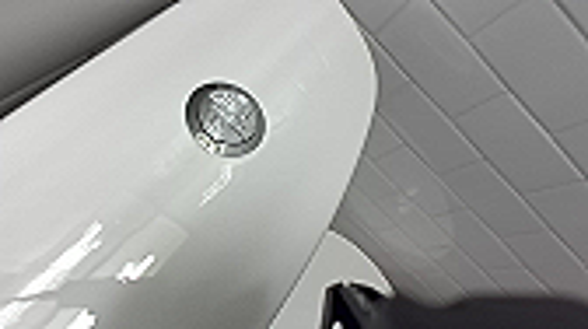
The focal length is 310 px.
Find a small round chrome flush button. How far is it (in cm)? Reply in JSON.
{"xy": [225, 117], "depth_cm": 21.9}
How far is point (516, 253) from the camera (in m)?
0.517
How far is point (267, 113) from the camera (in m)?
0.237
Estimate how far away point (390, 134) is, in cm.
48.5
